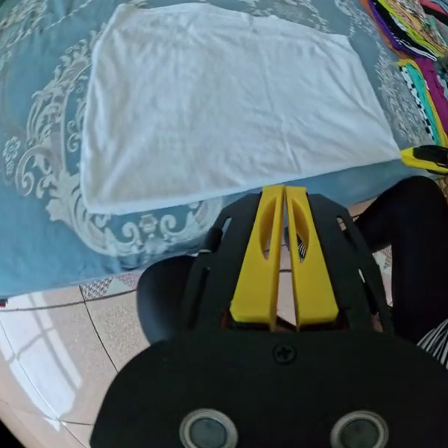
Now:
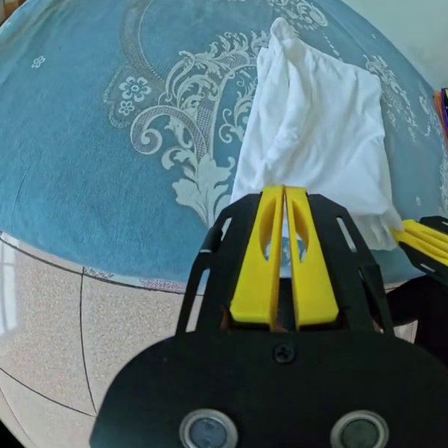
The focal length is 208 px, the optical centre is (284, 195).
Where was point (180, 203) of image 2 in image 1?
[53, 219]
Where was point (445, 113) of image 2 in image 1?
[374, 9]
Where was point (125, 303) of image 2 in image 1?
[125, 309]
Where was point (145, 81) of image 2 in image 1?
[16, 138]
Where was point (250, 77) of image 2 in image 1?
[87, 77]
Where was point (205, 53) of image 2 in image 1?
[50, 82]
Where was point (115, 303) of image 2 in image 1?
[117, 313]
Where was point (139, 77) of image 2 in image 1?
[12, 137]
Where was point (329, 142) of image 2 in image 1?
[178, 94]
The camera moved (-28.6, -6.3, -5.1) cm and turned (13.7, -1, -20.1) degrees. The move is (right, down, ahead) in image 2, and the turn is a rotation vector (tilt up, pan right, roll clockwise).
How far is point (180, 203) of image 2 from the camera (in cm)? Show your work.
Same point in image 1: (53, 219)
Lens distortion: too large to triangulate
Depth by eye ≈ 31.6 cm
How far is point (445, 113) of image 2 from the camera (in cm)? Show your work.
Same point in image 1: (374, 9)
Lens distortion: too large to triangulate
Depth by eye ≈ 128.2 cm
